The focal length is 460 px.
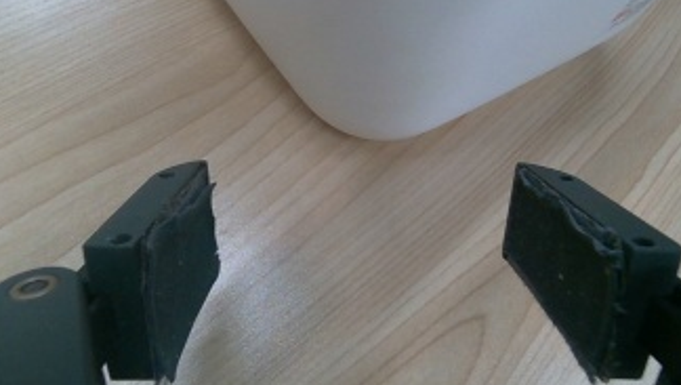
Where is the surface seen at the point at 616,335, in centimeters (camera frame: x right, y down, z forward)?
(4.6, 2.4, 7.5)

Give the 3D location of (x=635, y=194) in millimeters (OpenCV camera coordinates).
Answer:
(116, 1, 180)

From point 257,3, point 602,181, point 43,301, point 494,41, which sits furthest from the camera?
point 602,181

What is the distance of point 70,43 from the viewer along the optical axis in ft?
0.536

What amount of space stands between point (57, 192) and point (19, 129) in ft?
0.090

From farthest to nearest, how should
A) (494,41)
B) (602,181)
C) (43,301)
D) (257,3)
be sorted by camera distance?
(602,181)
(257,3)
(494,41)
(43,301)

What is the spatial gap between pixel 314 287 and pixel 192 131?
0.068 metres

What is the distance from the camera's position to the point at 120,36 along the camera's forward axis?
0.554ft

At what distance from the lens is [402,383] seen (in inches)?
5.15

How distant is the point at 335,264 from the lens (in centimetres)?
14.4

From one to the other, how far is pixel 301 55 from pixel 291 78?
18 millimetres

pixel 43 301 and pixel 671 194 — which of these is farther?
pixel 671 194

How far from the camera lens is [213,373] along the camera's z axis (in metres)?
0.123

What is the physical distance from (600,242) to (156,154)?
0.423 feet

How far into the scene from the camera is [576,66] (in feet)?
0.683

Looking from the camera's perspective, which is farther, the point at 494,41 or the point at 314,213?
the point at 314,213

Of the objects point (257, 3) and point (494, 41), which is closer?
point (494, 41)

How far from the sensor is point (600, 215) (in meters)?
0.081

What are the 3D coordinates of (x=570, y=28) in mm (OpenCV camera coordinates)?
(78, -55, 156)

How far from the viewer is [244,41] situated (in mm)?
179

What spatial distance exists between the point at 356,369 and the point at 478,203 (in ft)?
0.241

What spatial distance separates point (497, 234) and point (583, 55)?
4.32 inches

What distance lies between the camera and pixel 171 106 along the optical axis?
15.9 centimetres
